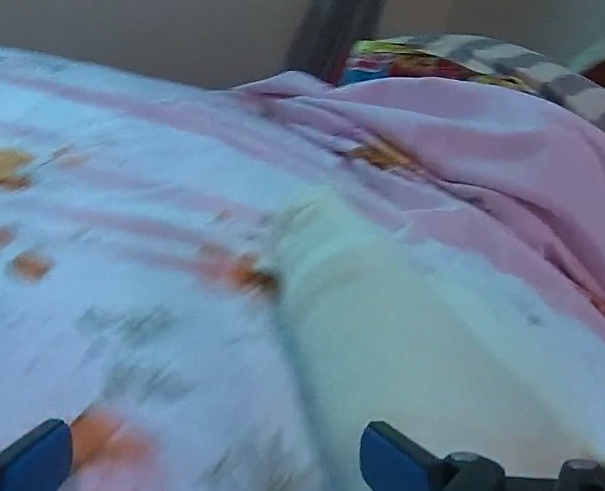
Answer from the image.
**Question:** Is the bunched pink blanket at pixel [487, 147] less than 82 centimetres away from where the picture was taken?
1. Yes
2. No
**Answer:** 1

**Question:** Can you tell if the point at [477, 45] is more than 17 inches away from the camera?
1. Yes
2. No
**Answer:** 1

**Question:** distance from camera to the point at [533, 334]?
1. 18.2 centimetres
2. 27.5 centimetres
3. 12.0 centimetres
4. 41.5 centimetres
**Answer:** 4

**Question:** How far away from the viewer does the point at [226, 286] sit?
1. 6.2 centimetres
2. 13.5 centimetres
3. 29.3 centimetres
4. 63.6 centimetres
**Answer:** 3

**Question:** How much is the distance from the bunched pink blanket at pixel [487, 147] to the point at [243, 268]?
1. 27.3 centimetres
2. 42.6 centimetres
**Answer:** 2

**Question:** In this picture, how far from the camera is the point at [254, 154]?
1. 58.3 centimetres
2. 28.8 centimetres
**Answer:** 1

